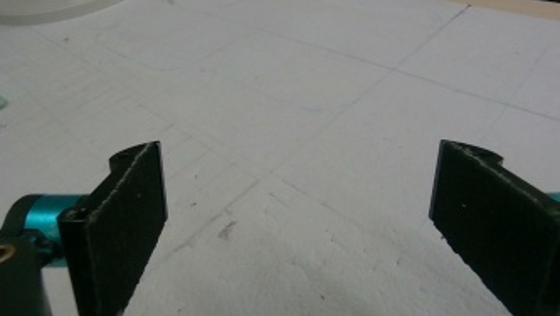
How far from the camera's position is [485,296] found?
0.137 metres

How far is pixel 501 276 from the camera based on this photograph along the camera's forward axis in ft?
0.256

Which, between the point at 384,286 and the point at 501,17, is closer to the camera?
the point at 384,286

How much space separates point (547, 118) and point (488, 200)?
161 millimetres

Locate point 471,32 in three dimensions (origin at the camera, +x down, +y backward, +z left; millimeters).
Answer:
(-95, -282, -145)

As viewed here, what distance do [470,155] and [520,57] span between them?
210 millimetres

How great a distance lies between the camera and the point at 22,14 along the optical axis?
394 mm

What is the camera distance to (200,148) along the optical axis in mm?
211

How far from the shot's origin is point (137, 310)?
0.467 feet

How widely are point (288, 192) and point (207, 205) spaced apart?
0.040m

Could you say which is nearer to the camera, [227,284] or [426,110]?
[227,284]

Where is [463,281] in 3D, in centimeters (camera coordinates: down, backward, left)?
(4.6, -14.1, -6.8)

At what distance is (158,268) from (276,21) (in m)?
0.255

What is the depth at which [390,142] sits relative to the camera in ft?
0.660

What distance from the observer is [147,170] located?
8.9 cm

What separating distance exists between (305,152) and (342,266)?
7.0 centimetres

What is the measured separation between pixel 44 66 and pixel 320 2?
0.865 ft

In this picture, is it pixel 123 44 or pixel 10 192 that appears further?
pixel 123 44

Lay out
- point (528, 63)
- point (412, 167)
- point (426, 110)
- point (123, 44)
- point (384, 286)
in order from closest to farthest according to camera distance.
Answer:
point (384, 286)
point (412, 167)
point (426, 110)
point (528, 63)
point (123, 44)

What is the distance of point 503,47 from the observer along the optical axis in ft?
0.859

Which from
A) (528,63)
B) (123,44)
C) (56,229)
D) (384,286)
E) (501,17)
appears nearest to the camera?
(56,229)

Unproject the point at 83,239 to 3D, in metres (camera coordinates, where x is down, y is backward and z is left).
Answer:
(0.014, -0.061, 0.033)

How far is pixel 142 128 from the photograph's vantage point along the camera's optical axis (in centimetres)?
23.1
